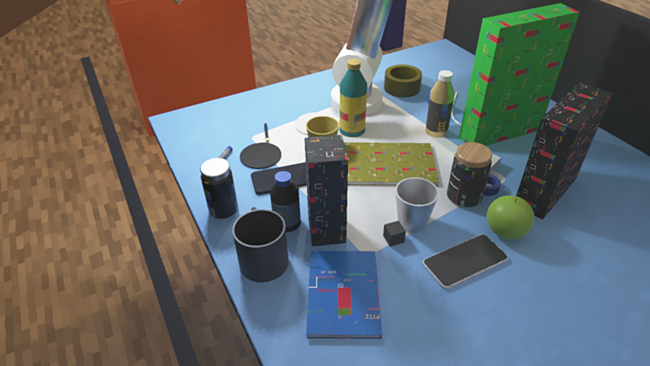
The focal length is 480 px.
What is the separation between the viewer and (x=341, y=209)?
0.862 m

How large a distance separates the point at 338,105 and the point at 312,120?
0.556ft

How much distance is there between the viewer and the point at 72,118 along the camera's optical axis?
247.3 centimetres

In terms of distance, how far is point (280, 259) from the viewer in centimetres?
84.1

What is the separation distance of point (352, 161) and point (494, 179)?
30.9 cm

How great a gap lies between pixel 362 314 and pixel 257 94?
0.771 m

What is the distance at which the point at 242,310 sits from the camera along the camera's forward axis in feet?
2.662

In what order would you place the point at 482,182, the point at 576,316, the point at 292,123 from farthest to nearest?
1. the point at 292,123
2. the point at 482,182
3. the point at 576,316

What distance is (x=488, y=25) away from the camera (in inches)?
38.44

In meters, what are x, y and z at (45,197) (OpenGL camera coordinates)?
(-1.170, -0.062, -2.013)

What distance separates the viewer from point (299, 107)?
1299mm

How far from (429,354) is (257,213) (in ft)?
1.221

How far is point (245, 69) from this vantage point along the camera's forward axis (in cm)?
237.0

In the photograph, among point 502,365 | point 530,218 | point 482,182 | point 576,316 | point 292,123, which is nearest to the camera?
point 502,365

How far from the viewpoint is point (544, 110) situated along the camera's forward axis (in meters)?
1.158

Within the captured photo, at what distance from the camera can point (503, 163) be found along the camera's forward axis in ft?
3.613

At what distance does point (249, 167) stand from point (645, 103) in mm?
905

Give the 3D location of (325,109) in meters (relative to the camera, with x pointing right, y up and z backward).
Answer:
(0.001, 0.197, -1.289)

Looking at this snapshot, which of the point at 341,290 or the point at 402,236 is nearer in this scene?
the point at 341,290

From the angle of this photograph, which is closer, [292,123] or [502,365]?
[502,365]

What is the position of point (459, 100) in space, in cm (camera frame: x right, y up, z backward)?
(36.7, 22.5, -131.3)

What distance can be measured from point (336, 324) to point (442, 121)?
59.3 centimetres
